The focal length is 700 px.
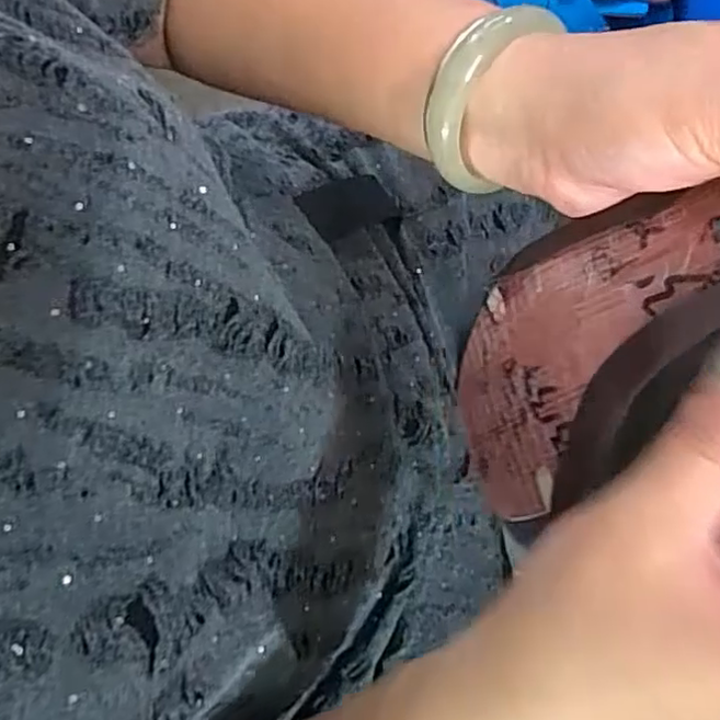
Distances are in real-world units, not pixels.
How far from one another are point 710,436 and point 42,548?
17.5 centimetres

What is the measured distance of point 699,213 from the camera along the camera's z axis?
0.193 m

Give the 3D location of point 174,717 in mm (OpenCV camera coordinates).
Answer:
(-47, 95, 225)

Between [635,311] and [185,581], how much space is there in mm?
161

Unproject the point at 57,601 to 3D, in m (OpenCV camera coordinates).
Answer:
(-0.073, 0.058, 0.210)

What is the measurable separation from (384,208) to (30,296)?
0.810 feet

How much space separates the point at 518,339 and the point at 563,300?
32 millimetres

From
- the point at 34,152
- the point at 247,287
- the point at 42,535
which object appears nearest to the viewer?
the point at 34,152

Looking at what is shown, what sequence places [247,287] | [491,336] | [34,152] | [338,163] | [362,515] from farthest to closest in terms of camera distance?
[338,163]
[362,515]
[491,336]
[247,287]
[34,152]

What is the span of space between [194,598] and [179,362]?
0.073 m

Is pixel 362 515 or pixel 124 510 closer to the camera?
pixel 124 510

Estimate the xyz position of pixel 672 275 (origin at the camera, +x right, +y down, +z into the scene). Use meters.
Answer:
(0.097, -0.026, 0.199)

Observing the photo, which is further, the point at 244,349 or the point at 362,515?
the point at 362,515

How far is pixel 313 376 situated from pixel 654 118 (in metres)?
0.162

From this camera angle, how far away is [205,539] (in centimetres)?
25.8

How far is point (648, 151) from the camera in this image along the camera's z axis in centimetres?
17.5

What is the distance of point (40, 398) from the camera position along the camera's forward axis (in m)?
0.211

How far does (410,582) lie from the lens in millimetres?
409

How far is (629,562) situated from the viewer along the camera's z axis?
0.548 ft

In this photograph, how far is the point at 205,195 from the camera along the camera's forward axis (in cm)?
23.0

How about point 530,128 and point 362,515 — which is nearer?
point 530,128

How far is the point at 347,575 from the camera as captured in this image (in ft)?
1.087

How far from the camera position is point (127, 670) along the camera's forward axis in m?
0.216
